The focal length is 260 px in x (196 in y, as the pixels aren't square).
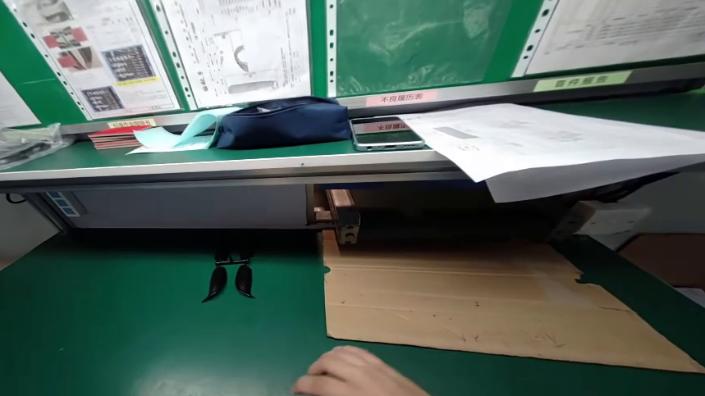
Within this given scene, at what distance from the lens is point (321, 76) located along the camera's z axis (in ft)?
1.42

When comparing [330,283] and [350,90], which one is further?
[330,283]

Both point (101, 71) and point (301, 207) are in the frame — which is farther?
point (301, 207)

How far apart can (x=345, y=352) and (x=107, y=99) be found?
68.2 centimetres

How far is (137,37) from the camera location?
32.6 centimetres

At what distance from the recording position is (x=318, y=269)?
2.013 ft

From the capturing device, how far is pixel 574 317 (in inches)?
23.87

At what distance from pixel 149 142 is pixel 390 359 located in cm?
65.6

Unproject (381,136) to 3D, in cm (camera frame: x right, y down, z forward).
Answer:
(4.8, -15.4, 53.5)

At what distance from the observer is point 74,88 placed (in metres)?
0.35

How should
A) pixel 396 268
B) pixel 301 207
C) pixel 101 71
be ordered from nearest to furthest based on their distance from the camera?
pixel 101 71 < pixel 396 268 < pixel 301 207

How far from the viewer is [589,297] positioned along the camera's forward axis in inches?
26.13

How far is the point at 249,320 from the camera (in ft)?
1.58

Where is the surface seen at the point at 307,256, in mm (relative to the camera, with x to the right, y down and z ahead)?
(-114, 197, 662)

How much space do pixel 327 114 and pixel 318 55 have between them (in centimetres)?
16.1

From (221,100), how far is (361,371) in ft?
1.83

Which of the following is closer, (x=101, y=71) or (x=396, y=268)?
(x=101, y=71)

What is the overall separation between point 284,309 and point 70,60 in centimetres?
74.3

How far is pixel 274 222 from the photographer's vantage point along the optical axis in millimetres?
741

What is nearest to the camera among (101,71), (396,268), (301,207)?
(101,71)

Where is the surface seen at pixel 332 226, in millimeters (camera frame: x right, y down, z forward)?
(-60, 111, 778)

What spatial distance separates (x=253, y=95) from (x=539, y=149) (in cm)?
40.1

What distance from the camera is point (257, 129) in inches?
13.07
